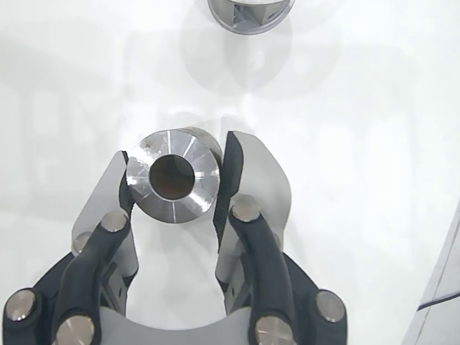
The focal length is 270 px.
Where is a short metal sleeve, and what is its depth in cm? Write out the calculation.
Pixel: (173, 179)
Endpoints: (170, 129), (176, 223)
Apparent span = sqrt((176 - 170)**2 + (223 - 129)**2) = 94 px
Real span ~ 3.7 cm
Distance = focal length * real span / apparent span = 270 * 3.7 / 94 = 10.6 cm
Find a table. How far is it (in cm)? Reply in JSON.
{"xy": [35, 15], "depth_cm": 15.7}
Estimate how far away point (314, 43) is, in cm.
13.7
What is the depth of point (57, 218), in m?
0.17
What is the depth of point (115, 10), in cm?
15.0
